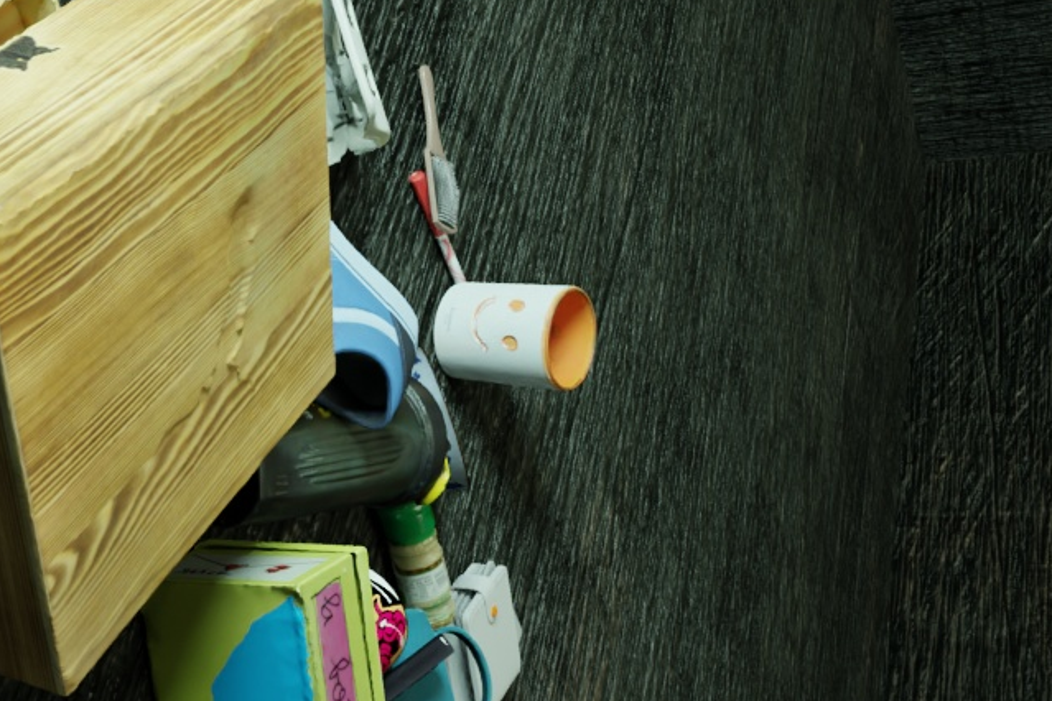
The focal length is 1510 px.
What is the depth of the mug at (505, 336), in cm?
121.4
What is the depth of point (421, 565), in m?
1.118
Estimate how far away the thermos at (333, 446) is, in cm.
97.9
